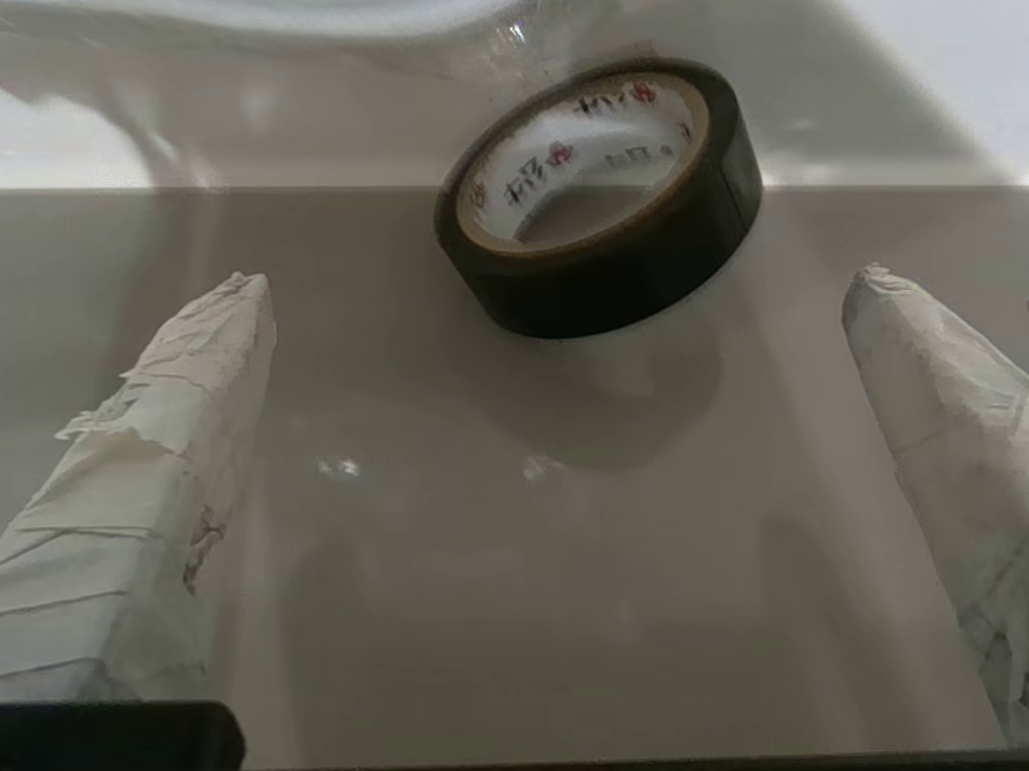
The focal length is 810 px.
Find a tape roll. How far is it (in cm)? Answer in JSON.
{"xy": [602, 191], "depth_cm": 21.3}
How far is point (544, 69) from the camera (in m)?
0.200
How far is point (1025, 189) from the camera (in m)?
0.211
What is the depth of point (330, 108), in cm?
21.2
